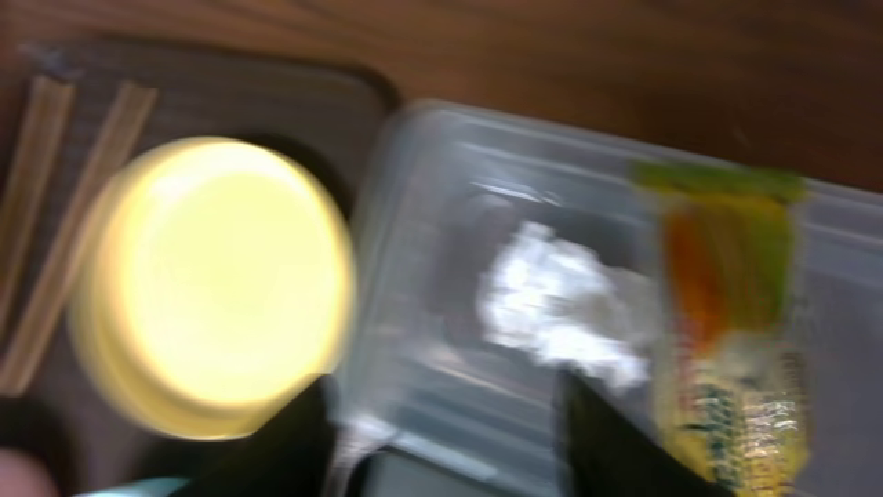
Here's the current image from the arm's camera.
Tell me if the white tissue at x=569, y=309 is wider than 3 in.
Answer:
No
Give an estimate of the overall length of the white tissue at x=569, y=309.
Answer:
About 3.3 in.
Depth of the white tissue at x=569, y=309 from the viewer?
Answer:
Its depth is about 8.4 in.
